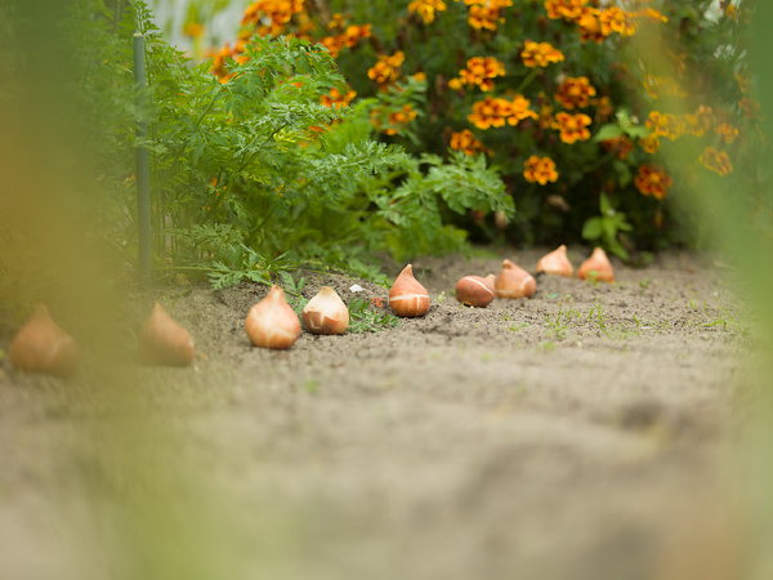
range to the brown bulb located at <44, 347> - 78 centimeters.
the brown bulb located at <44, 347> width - 5 centimeters.
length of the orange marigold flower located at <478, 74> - 6 centimeters.
